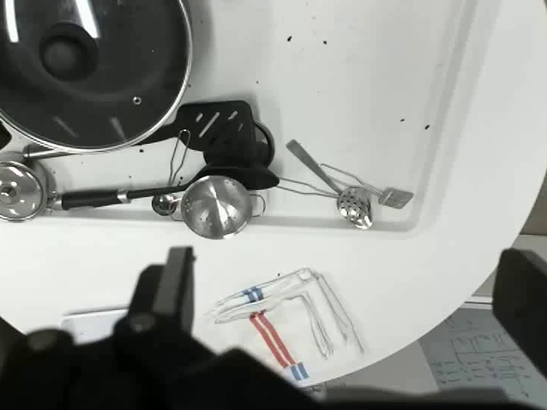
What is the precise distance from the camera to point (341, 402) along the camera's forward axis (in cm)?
10.0

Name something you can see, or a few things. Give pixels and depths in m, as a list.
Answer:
- black slotted spatula (214, 125): 0.696 m
- small metal strainer (217, 207): 0.727 m
- small lidded metal pot (9, 191): 0.727 m

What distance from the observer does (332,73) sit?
2.301ft

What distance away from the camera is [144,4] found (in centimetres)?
62.8

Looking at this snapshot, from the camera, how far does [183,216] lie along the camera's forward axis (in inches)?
29.46

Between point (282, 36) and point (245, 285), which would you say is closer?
point (282, 36)

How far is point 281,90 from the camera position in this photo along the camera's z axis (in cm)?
71.0

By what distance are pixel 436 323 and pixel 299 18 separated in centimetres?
54.8

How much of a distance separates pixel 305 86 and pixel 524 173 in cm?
33.6

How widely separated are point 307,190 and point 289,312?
0.23 meters

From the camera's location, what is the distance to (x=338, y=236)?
0.83 meters

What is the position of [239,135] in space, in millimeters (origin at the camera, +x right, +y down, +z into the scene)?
(-43, -88, 695)

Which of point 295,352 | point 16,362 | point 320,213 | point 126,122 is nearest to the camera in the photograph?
point 16,362

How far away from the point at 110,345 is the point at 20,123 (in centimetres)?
56.8

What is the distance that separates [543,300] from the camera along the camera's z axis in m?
0.14

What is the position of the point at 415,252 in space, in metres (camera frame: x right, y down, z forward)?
(0.214, 0.072, 0.853)

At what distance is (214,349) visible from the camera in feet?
3.08

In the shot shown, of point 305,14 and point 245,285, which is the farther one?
point 245,285
